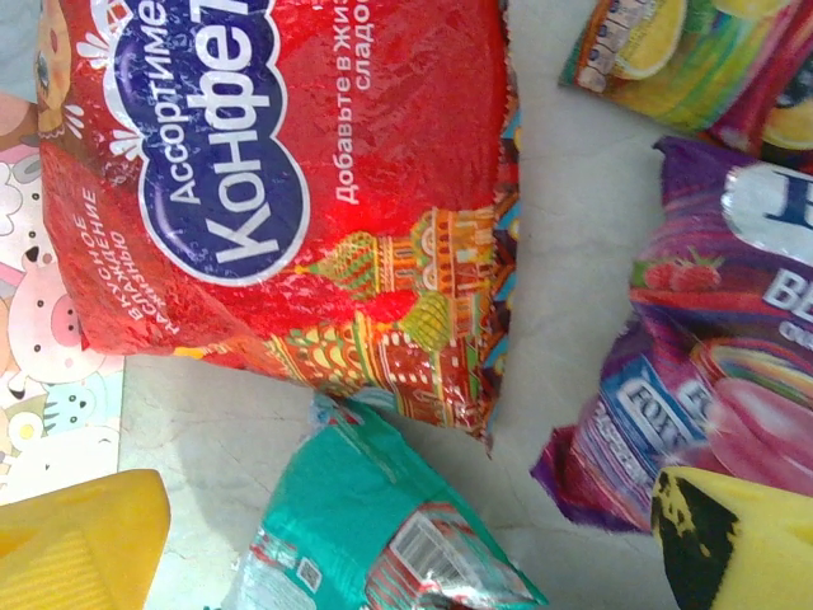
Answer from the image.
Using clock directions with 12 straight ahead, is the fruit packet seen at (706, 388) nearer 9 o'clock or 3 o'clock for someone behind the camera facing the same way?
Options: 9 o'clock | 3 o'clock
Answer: 3 o'clock
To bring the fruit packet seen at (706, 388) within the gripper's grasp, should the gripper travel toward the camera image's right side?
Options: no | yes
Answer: yes
